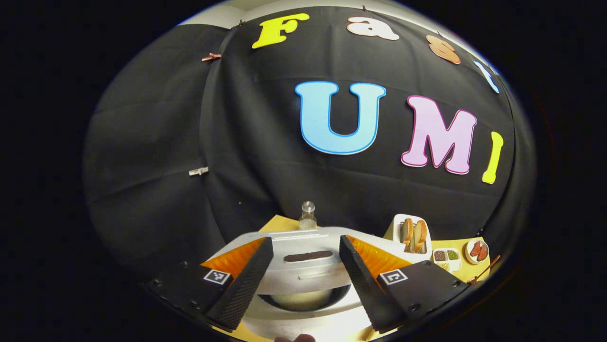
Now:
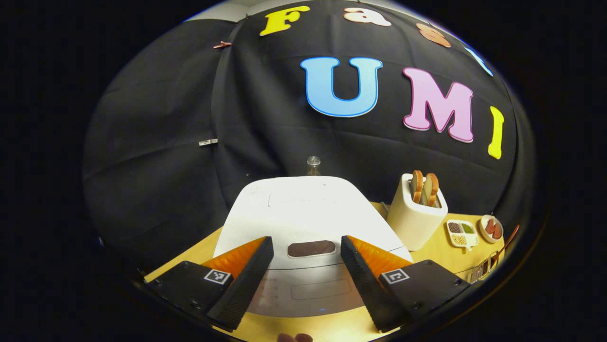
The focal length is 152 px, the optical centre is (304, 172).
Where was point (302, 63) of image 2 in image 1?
[297, 88]
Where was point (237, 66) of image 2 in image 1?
[226, 87]
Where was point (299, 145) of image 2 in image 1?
[292, 181]
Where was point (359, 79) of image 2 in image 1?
[359, 110]
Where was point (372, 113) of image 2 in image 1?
[369, 149]
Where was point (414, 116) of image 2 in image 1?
[412, 152]
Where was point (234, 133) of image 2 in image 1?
[225, 161]
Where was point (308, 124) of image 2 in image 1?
[302, 159]
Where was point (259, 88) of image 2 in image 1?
[250, 115]
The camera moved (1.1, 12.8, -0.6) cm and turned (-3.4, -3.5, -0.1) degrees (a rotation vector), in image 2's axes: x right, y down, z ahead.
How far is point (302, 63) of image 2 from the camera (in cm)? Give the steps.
In image 1: (297, 88)
Lens distortion: too large to triangulate
Estimated depth ≈ 46.8 cm
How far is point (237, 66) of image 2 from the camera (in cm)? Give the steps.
In image 1: (226, 87)
Lens distortion: too large to triangulate
Estimated depth ≈ 53.8 cm
